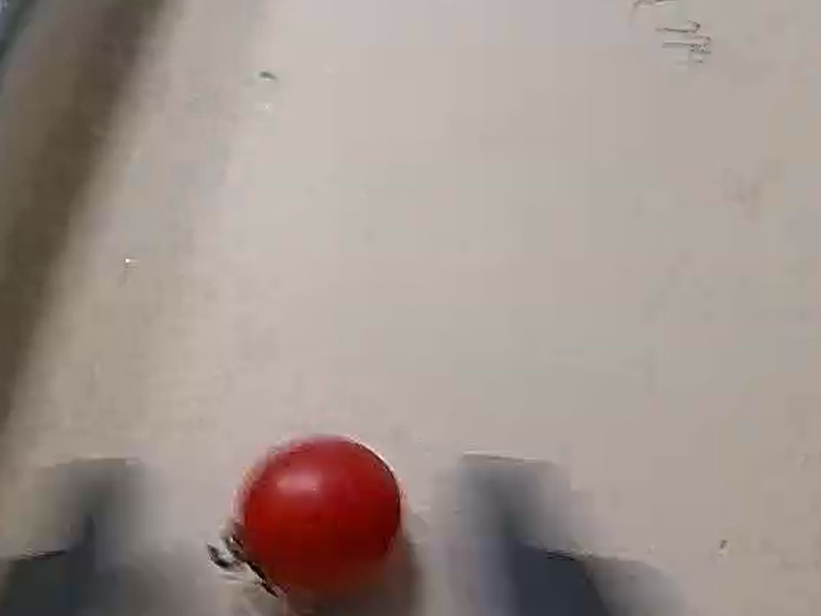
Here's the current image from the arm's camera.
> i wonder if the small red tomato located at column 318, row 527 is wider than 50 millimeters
no
